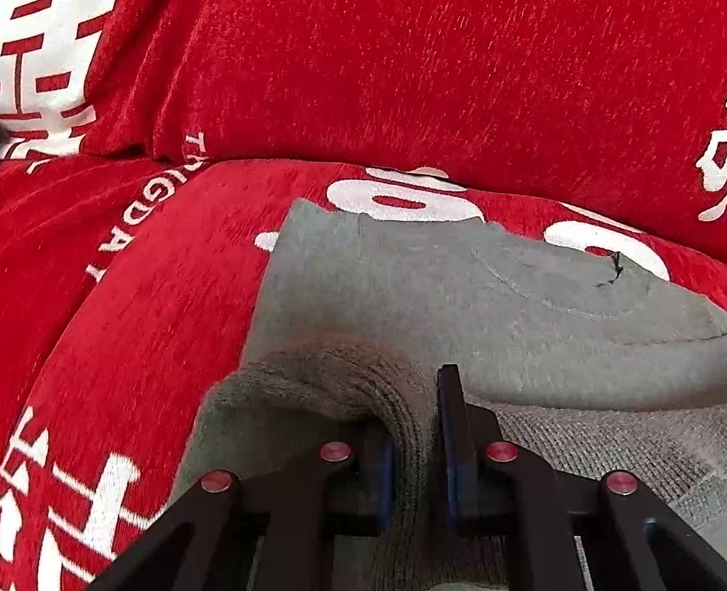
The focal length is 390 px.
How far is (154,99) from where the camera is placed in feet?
1.049

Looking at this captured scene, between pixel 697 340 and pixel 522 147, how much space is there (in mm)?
226

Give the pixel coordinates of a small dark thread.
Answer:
(618, 269)

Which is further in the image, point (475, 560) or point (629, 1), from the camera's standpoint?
point (629, 1)

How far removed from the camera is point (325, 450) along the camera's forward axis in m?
0.085

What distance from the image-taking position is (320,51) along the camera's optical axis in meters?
0.265

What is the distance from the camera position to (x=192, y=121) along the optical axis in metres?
0.343

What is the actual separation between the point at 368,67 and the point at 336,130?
67mm

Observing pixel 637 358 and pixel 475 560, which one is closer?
pixel 475 560

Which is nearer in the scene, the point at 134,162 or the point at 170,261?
the point at 170,261

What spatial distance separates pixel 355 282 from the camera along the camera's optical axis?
235 millimetres

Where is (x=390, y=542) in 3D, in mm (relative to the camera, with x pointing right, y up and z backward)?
(5, -69, -92)

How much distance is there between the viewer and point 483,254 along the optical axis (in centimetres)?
27.0

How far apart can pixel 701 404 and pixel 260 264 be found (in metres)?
0.328

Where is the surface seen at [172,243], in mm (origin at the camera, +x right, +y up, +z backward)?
(-156, 39, -284)

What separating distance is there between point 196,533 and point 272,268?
7.05 inches

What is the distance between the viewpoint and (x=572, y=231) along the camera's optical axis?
31.5cm

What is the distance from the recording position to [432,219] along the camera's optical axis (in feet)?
1.009

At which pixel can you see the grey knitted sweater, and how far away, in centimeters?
(516, 314), 23.6 centimeters
